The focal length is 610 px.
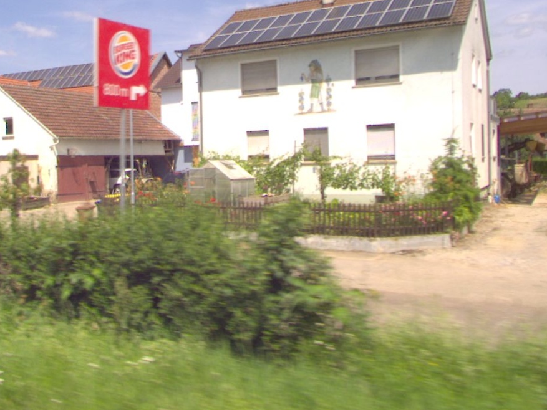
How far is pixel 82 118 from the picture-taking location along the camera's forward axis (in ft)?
112

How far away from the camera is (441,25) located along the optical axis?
22.5 m

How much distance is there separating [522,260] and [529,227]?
6793 millimetres

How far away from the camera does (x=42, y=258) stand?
683 cm

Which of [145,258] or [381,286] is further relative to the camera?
[381,286]

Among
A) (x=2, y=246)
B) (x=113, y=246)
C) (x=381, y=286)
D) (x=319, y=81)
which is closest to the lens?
(x=113, y=246)

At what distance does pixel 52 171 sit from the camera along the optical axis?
30506mm

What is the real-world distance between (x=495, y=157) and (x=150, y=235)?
31285mm

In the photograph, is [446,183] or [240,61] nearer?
[446,183]

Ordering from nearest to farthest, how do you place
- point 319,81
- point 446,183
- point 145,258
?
point 145,258 → point 446,183 → point 319,81

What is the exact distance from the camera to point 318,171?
23.9 m

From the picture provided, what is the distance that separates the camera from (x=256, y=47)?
2536cm

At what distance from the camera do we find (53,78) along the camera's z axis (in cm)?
5092

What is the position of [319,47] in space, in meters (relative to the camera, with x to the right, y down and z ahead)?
(1.73, -6.03, 24.69)

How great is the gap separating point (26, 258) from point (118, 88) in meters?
2.24

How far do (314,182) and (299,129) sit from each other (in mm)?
2118

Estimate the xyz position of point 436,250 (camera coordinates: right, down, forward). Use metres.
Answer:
(3.86, 1.04, 16.05)

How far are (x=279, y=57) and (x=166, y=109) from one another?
18044mm

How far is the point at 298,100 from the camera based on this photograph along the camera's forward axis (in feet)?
82.7

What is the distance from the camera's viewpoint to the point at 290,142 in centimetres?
2548

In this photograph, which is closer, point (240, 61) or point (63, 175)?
point (240, 61)

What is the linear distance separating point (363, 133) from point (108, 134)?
1653cm

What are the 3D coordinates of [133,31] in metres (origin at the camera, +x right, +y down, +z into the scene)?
(-1.73, -2.08, 7.38)
